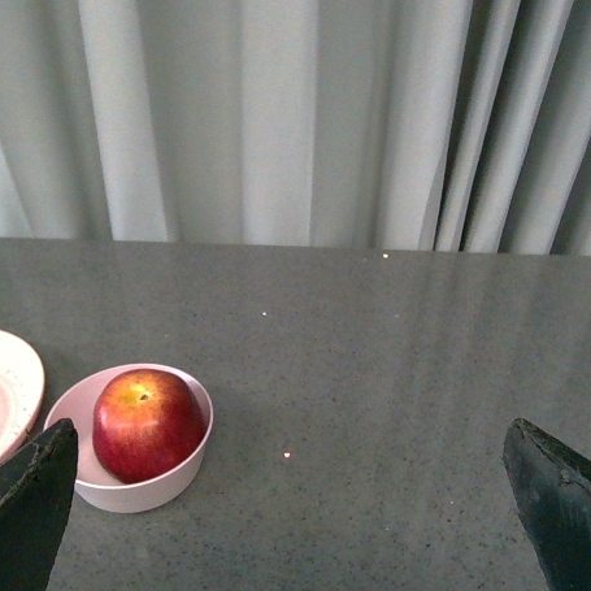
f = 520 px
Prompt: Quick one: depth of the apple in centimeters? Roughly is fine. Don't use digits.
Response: Thirty-four centimetres.

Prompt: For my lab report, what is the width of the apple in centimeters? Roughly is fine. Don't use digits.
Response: Eight centimetres.

